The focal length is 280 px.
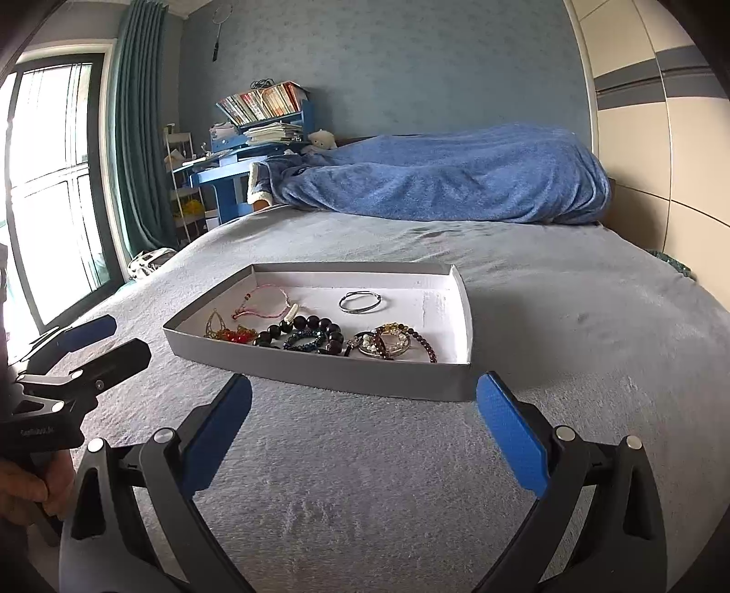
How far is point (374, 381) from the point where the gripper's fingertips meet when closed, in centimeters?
6.9

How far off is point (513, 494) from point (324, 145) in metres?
1.792

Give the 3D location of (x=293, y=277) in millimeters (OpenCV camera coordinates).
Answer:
(-98, -31, 392)

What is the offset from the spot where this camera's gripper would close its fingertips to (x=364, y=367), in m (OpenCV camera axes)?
(0.001, 0.010, 0.060)

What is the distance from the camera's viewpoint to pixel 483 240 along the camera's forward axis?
1.837 feet

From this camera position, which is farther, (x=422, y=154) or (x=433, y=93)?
(x=433, y=93)

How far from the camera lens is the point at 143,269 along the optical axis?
1280mm

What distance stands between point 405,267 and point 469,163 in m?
0.783

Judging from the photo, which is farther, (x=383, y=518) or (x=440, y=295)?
(x=440, y=295)

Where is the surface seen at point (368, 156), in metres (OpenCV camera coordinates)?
(0.032, -0.636, 1.134)

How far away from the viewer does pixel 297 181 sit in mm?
1017

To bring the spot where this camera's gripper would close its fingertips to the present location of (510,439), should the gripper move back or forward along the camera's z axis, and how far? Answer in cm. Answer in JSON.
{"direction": "back", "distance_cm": 5.3}

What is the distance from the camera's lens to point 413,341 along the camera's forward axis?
0.257 meters

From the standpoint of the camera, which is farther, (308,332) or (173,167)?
(173,167)

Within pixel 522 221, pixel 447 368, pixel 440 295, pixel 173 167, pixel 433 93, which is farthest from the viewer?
pixel 173 167

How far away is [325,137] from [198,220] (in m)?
1.229

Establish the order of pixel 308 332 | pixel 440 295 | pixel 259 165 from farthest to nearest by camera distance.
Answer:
pixel 259 165 > pixel 440 295 > pixel 308 332

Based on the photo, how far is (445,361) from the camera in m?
0.228

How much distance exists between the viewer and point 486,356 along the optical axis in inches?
9.17

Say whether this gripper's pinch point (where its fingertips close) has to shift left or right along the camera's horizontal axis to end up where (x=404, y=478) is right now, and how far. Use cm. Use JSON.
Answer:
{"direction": "right", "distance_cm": 2.4}

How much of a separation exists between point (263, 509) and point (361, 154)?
4.267ft

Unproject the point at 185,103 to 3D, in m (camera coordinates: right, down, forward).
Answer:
(-1.485, -1.649, 1.577)

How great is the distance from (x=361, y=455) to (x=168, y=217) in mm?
2267

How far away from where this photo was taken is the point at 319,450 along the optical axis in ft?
0.525

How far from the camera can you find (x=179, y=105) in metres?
1.587

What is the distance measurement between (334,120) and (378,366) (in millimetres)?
1824

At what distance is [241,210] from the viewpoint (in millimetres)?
1877
